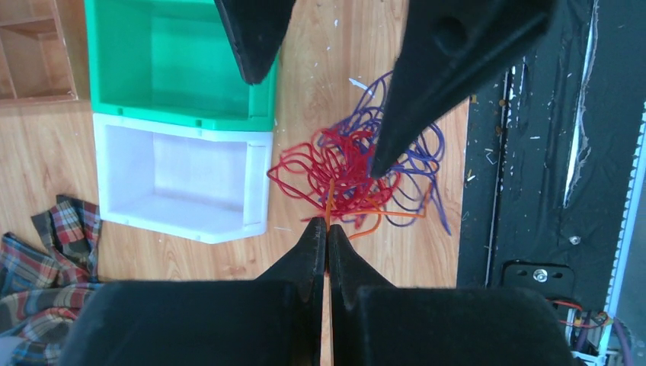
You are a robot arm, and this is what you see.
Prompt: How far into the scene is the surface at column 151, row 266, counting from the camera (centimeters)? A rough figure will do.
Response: 47

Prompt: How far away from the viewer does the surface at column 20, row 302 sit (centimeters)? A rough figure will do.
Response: 50

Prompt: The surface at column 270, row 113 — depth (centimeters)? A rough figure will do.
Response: 35

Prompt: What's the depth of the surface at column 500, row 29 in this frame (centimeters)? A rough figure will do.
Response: 8

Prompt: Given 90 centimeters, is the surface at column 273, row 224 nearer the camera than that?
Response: Yes

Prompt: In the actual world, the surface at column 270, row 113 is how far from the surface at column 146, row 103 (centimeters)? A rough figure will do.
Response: 16

